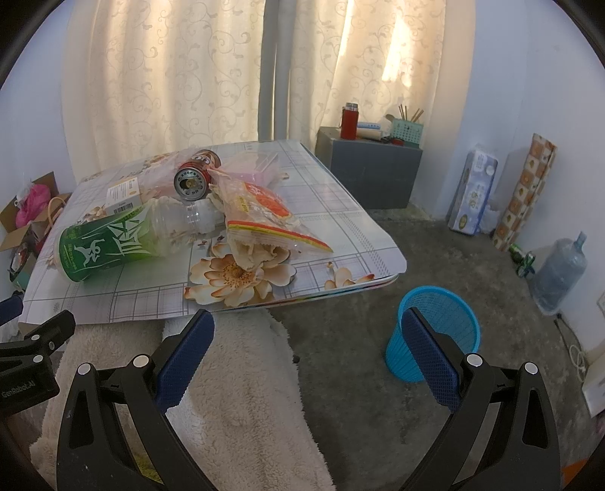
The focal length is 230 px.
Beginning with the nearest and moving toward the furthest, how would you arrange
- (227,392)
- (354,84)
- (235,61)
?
(227,392), (235,61), (354,84)

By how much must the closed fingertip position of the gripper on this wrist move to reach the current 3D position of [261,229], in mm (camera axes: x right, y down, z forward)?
(-39, -52, 55)

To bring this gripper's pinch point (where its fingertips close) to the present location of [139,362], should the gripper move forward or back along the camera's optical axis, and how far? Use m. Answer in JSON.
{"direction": "back", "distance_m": 0.070}

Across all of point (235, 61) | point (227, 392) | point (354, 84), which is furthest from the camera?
point (354, 84)

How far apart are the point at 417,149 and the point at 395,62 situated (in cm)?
55.1

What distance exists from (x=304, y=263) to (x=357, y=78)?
1.23 meters

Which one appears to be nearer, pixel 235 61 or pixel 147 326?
pixel 147 326

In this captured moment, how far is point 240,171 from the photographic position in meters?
0.33

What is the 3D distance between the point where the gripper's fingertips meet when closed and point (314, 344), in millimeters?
552

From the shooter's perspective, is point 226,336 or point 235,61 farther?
point 235,61

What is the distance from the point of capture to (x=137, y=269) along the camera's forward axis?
0.707 ft

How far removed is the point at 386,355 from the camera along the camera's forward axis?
0.59 m

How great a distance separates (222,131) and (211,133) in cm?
5.4

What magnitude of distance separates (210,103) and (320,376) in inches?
46.06

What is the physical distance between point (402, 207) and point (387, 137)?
41.3cm

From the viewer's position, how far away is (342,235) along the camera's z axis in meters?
0.29

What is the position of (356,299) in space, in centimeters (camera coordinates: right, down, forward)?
(15.8, 16.8, 76.5)

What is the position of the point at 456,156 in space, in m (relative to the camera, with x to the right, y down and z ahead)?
(0.784, -0.494, 0.995)

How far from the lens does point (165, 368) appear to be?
0.06 m

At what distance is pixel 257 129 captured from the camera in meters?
1.03

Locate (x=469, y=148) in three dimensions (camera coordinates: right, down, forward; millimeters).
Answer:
(860, -543, 958)

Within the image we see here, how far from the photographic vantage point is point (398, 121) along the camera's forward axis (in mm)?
1009

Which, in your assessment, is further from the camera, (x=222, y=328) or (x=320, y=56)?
(x=320, y=56)

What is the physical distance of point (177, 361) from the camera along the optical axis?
7.0cm

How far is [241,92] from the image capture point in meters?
0.91

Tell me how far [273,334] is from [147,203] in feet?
0.62

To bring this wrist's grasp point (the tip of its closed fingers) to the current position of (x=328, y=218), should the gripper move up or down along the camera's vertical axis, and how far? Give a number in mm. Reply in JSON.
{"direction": "up", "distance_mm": 79}
